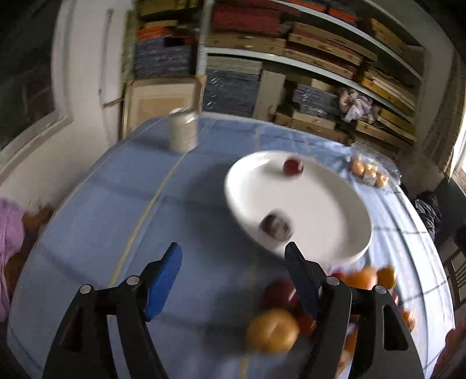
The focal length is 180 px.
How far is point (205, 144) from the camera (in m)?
0.42
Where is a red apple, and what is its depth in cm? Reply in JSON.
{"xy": [293, 166], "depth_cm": 33.1}
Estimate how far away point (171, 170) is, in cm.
32.2
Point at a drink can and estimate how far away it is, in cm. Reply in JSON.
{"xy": [182, 133], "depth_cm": 34.3}
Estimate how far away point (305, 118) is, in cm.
115.4
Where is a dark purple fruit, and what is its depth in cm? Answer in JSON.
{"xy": [275, 227], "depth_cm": 21.2}
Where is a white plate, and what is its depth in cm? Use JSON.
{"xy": [326, 216], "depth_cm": 27.8}
